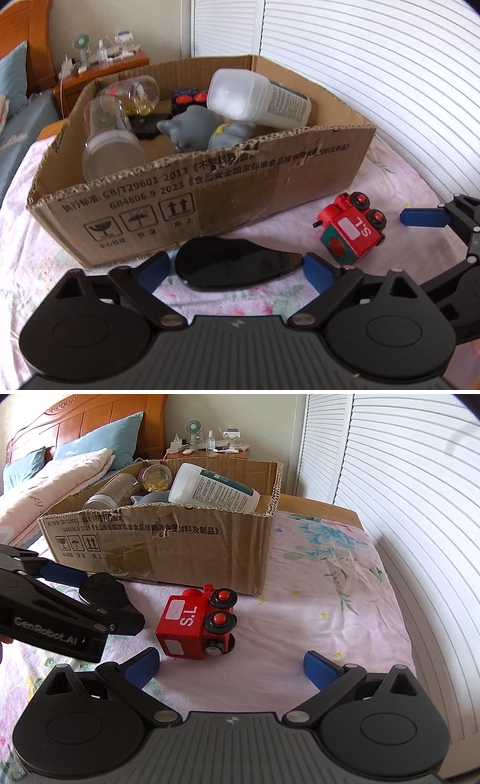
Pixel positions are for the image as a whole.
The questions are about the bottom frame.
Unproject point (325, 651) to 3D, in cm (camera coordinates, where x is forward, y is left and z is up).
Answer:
(15.4, -7.0, -3.8)

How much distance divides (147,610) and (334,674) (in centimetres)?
15.1

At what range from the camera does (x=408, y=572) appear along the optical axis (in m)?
0.31

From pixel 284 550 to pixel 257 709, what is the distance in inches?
7.06

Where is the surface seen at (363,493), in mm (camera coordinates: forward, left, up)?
(455, -338, 275)

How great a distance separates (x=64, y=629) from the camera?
0.256 feet

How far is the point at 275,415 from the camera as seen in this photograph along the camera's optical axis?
1016mm

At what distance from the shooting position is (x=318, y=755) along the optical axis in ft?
0.13

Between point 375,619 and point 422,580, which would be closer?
point 375,619

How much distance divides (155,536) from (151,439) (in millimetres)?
1291

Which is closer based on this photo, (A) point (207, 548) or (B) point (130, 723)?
(B) point (130, 723)

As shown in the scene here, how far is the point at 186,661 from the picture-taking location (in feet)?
0.49

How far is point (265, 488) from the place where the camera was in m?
0.34

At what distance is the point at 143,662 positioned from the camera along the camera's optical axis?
110 mm

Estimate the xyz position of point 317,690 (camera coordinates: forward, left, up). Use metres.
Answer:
(0.133, -0.057, -0.060)

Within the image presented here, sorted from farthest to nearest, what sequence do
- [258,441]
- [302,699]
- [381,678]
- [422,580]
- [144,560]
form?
1. [258,441]
2. [422,580]
3. [144,560]
4. [302,699]
5. [381,678]

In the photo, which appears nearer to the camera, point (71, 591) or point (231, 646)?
point (231, 646)

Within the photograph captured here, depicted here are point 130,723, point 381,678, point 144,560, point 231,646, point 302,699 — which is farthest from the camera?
point 144,560

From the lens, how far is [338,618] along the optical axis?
0.574 ft

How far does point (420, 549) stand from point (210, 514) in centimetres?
35.9

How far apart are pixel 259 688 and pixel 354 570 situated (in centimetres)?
17.1

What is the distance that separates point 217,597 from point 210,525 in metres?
0.05

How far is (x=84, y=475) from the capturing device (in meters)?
0.72
